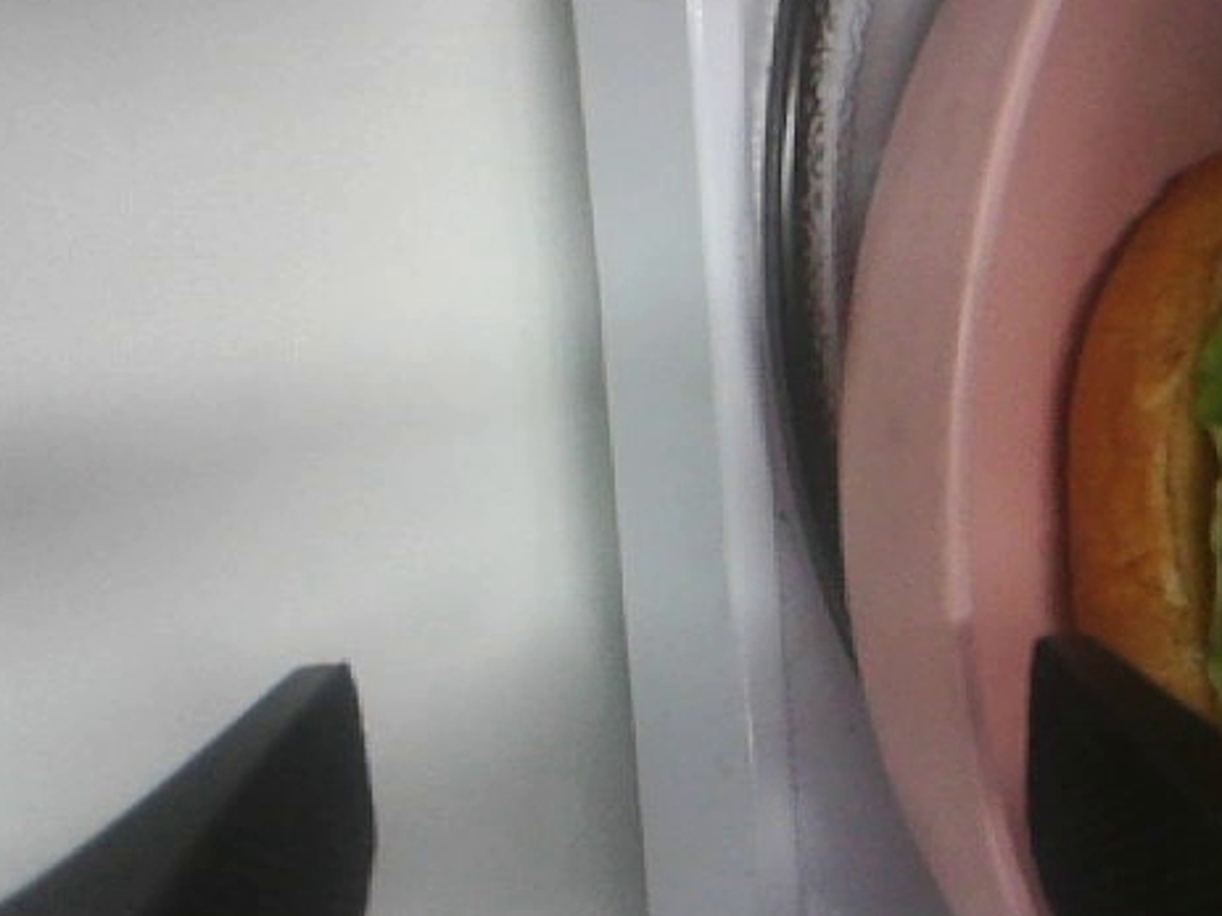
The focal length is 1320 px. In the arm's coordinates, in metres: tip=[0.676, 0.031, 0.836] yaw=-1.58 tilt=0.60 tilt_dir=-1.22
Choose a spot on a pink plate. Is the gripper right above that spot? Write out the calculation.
Pink plate: at (946, 341)
Where the gripper would land: (354, 575)
Offset right in the image ≈ 0.036 m
Offset up in the image ≈ 0.041 m
Image right, in the arm's axes = (cos(yaw), sin(yaw)) = (cos(-1.58), sin(-1.58)) = (-0.009, -1.000)
Image up, in the arm's axes = (-sin(yaw), cos(yaw)) = (1.000, -0.009)
Move = offset right × image right + offset up × image up = 0.036 × (-0.009, -1.000) + 0.041 × (1.000, -0.009) = (0.041, -0.036) m
Target = tip + move = (0.676, 0.031) + (0.041, -0.036) = (0.717, -0.005) m
Distance to move = √(0.041² + (-0.036)²) = 0.055 m
Lined up (within 0.02 m)? 0.055 ≥ 0.02, so no
